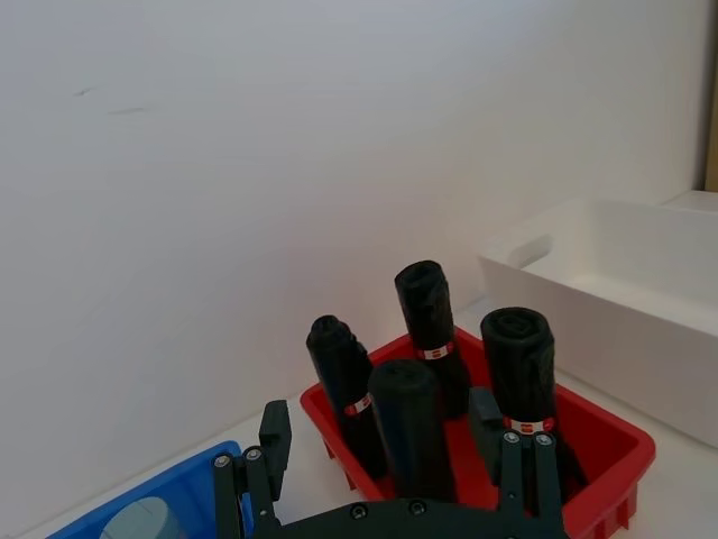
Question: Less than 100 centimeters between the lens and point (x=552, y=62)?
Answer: Yes

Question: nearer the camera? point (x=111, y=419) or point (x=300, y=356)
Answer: Point (x=111, y=419)

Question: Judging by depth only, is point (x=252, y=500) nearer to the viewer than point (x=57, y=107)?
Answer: Yes

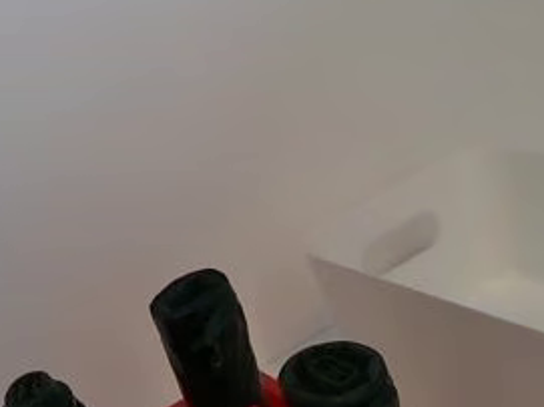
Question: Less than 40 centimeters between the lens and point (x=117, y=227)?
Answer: No

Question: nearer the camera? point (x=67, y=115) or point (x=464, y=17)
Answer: Point (x=67, y=115)

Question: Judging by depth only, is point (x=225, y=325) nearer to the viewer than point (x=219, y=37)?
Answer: Yes

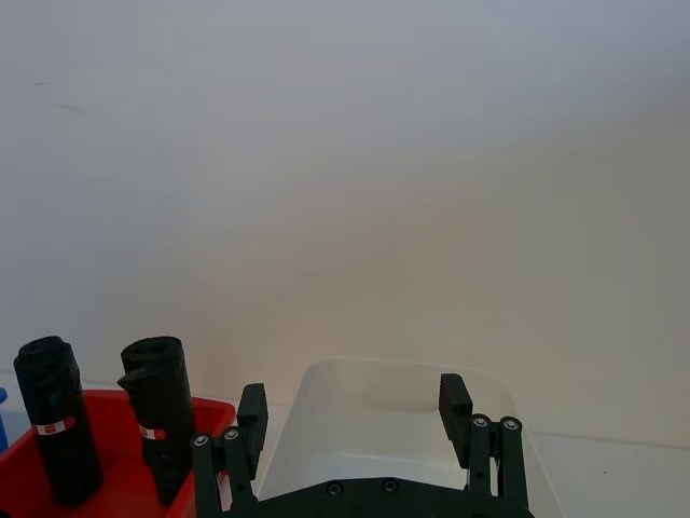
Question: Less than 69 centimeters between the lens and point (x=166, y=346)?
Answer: Yes

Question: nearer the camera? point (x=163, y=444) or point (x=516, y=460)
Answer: Point (x=516, y=460)

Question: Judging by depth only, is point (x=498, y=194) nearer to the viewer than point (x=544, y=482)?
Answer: No

